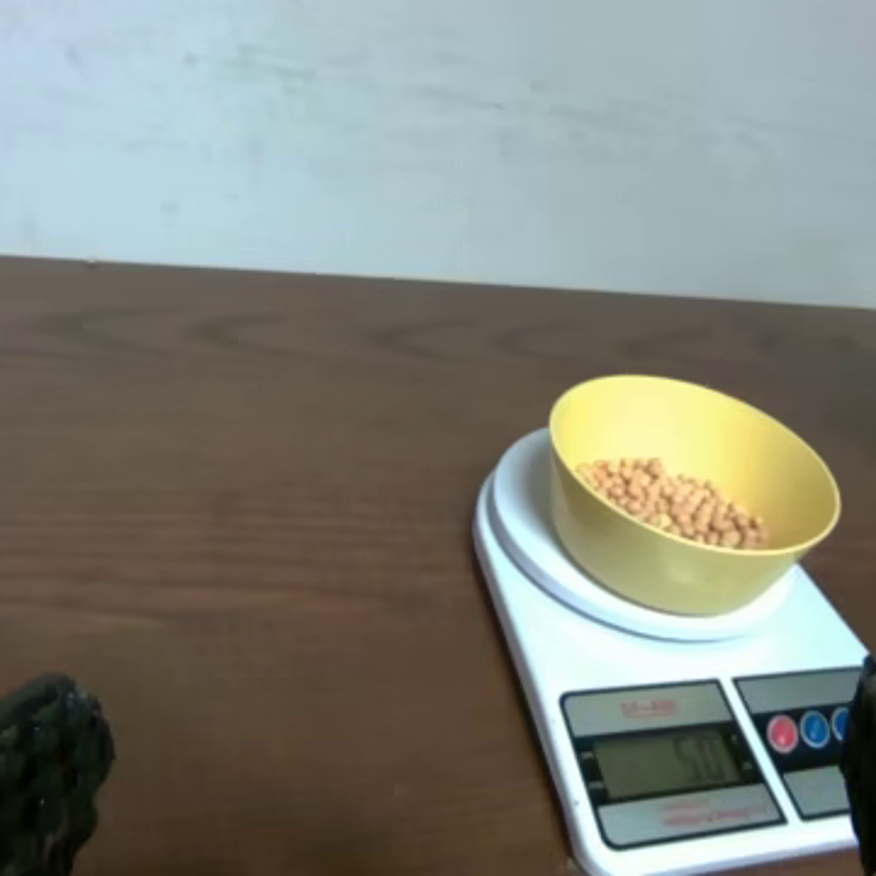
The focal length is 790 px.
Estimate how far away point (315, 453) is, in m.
0.417
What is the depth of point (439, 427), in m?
0.460
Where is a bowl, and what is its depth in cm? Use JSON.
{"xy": [626, 414], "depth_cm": 37.1}
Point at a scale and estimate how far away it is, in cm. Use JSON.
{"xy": [692, 716], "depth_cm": 28.9}
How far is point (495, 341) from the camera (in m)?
0.570
